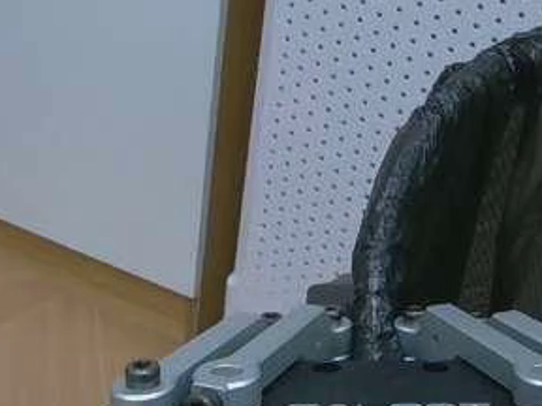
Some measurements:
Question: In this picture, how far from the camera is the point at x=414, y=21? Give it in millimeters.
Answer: 626 millimeters

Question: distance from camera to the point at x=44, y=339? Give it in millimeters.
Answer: 883 millimeters

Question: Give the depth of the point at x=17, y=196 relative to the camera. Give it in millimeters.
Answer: 958 millimeters

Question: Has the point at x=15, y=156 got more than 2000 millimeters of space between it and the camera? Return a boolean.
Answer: false

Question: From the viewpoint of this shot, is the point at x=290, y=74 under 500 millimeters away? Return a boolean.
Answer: false

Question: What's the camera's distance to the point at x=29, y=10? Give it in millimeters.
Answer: 847 millimeters

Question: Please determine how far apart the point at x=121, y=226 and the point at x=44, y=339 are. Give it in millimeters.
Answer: 152 millimeters

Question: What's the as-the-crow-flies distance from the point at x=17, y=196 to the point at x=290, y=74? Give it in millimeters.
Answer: 433 millimeters

